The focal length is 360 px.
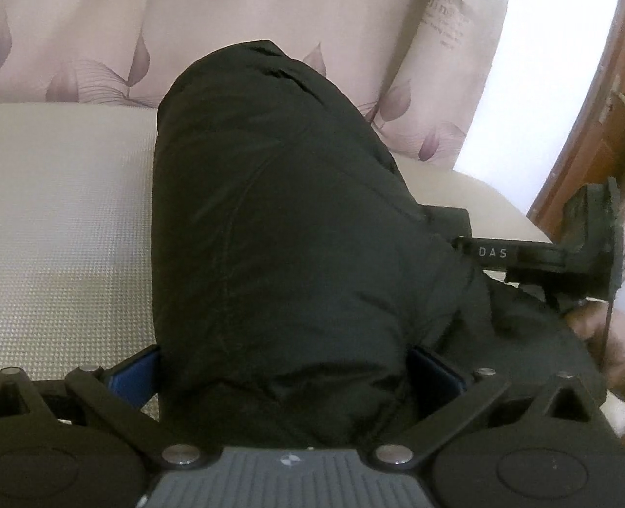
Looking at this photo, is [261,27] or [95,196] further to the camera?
[261,27]

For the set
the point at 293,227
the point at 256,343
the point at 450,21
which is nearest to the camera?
the point at 256,343

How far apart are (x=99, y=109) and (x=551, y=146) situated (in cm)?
111.5

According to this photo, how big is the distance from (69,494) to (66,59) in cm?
57.6

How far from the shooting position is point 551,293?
21.1 cm

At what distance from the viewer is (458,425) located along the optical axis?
0.07 meters

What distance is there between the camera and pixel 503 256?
21.9 cm

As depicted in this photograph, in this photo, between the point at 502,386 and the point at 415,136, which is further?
the point at 415,136

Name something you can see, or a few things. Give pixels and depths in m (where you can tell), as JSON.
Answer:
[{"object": "cream mattress", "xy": [11, 230], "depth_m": 0.203}, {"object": "black padded jacket", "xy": [284, 230]}]

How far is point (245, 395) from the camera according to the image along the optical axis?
103 millimetres

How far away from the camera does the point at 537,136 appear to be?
835 mm

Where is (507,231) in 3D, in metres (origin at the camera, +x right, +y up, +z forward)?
(0.348, 0.043, 0.584)

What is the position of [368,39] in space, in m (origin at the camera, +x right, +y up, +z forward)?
(0.099, 0.363, 0.536)

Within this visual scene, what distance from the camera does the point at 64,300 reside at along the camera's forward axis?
180 mm

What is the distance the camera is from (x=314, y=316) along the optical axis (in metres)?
0.12

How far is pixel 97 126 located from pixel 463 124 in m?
0.70

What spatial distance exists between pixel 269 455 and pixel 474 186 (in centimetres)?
77.3

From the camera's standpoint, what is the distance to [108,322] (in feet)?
0.59
